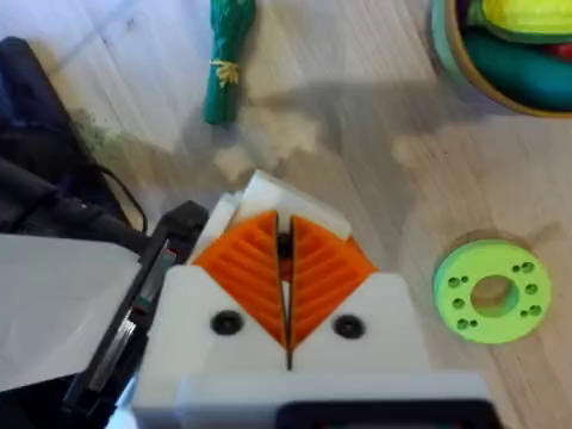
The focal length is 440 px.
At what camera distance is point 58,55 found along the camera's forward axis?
362 mm

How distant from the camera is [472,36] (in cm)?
27.5

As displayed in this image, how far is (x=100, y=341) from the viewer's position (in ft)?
0.619

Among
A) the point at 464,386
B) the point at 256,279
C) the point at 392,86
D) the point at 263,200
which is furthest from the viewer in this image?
the point at 392,86

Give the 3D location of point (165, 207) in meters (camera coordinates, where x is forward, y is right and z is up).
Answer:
(0.386, -0.108, 0.006)

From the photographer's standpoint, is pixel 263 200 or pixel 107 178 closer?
pixel 263 200

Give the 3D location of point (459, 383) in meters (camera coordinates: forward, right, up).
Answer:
(0.098, 0.038, -0.037)

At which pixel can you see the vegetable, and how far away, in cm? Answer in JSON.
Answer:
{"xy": [223, 60], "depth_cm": 33.0}

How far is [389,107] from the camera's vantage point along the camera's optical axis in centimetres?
34.6

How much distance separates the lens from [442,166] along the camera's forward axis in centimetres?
35.3

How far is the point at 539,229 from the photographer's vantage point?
14.11 inches

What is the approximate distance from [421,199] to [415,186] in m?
0.012

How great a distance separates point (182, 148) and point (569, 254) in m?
0.333

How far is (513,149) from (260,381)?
0.321 meters

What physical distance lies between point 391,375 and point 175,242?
4.43 inches

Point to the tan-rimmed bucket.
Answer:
(455,64)

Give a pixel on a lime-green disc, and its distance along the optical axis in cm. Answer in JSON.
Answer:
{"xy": [491, 292], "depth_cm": 37.1}

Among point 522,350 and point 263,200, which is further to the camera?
point 522,350

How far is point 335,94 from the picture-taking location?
0.348m

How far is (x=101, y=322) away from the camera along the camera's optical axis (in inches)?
7.23
